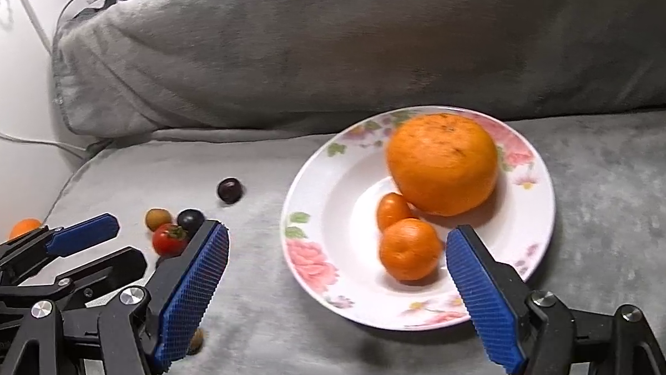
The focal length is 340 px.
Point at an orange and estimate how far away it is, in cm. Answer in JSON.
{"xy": [441, 156], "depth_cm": 19.3}
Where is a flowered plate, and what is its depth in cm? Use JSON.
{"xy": [330, 234], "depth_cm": 23.0}
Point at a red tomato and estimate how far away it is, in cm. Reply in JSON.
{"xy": [170, 239], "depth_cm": 25.8}
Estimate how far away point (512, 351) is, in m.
0.060
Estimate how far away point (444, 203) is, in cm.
19.7
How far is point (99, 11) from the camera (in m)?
0.383
